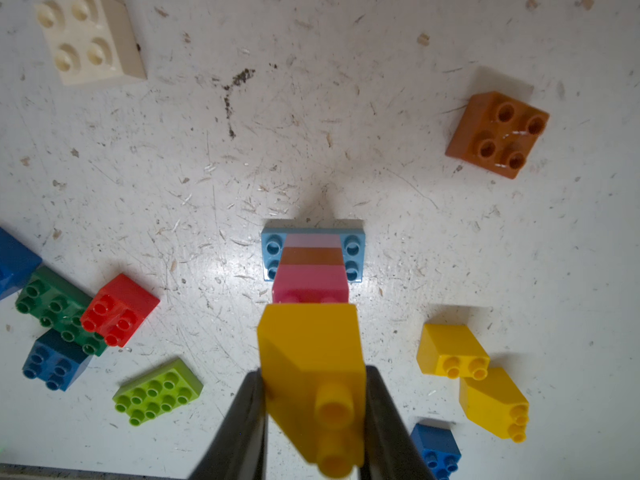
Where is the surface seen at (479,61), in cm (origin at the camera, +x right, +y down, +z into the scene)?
(8.6, -9.0, 14.9)

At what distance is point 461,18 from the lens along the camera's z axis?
143mm

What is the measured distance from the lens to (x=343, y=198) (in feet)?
0.557

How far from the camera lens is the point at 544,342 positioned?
0.210 metres

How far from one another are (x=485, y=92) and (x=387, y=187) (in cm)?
6.9

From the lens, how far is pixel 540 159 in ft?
0.543

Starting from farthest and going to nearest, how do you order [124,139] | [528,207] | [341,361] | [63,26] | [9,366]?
[9,366], [528,207], [124,139], [63,26], [341,361]

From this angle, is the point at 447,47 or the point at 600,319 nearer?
the point at 447,47

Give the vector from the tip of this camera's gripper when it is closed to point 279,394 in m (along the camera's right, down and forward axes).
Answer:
(-0.009, 0.000, -0.005)

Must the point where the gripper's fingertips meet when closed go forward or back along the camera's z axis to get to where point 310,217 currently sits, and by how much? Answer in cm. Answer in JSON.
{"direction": "forward", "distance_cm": 7.7}

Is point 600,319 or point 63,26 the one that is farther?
point 600,319

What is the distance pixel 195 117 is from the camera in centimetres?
14.9

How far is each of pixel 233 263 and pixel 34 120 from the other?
135mm

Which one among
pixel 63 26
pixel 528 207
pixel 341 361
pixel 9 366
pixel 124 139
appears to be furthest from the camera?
pixel 9 366

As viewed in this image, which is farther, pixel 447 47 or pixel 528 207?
pixel 528 207

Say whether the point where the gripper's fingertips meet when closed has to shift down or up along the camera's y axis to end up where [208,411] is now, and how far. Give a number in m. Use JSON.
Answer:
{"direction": "down", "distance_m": 0.085}

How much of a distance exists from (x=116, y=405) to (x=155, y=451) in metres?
0.068

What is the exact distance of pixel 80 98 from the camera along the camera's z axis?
0.465 feet

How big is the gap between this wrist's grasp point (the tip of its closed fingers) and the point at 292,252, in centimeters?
7.0

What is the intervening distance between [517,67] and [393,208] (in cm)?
9.5

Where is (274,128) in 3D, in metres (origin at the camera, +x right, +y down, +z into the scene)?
(-0.027, -0.060, 0.154)

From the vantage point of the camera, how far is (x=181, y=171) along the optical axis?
6.23 inches

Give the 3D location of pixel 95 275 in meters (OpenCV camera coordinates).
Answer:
(-0.155, 0.023, 0.178)

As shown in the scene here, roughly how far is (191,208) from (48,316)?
0.122m

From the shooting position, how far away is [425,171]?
0.538 feet

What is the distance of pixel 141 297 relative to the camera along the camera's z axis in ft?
0.581

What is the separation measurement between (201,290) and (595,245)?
0.871 ft
